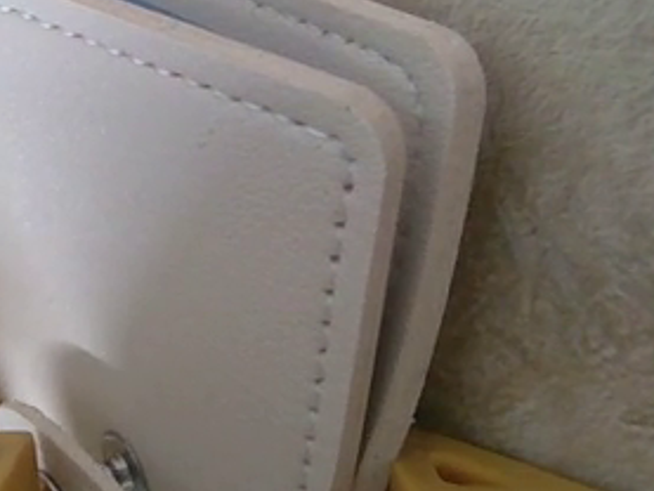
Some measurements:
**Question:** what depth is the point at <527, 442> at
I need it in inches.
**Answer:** The camera is 3.4 inches from the point at <527, 442>.

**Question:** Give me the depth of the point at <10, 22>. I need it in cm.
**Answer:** The camera is 8.5 centimeters from the point at <10, 22>.

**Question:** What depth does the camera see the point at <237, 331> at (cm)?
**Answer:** Roughly 8.1 centimeters.

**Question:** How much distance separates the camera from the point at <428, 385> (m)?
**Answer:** Its depth is about 0.092 meters.

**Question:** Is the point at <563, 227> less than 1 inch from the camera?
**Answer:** No.

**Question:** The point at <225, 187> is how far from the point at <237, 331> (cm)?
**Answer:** About 1.3 centimeters, straight-line.

